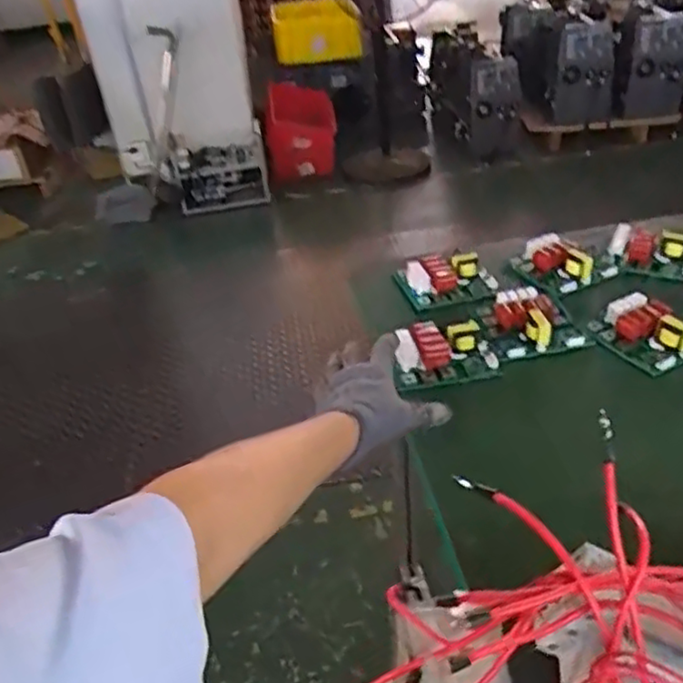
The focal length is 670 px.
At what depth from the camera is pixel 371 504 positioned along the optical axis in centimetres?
149.2

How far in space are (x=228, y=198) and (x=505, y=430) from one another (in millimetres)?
2124

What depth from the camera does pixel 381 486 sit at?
1.545 meters

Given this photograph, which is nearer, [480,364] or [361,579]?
[480,364]

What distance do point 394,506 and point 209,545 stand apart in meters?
1.160

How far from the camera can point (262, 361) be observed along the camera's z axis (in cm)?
208.8

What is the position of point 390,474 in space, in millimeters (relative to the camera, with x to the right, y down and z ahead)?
(113, 312, 1574)

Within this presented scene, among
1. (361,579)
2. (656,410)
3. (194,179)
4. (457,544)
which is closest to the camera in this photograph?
(457,544)

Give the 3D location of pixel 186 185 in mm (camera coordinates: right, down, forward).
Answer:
(-619, -622, 2678)

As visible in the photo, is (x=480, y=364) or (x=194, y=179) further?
(x=194, y=179)

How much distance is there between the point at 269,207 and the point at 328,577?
1698mm

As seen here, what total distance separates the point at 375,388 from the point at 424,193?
2.327 m

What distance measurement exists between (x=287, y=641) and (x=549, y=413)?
2.309 ft

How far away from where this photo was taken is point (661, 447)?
76.1 centimetres

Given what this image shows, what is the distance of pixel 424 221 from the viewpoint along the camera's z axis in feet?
9.265

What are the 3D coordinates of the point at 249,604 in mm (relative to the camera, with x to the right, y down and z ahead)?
(-186, 530, 1344)

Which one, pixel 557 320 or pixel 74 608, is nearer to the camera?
pixel 74 608

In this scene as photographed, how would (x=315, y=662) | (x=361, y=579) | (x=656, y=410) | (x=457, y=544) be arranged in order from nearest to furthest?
1. (x=457, y=544)
2. (x=656, y=410)
3. (x=315, y=662)
4. (x=361, y=579)

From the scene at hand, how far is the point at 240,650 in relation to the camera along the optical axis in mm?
1274

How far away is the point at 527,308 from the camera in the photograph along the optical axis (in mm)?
815

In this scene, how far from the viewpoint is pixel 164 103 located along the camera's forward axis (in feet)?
8.841

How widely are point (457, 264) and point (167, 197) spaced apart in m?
2.046

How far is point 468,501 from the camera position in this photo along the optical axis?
625 millimetres
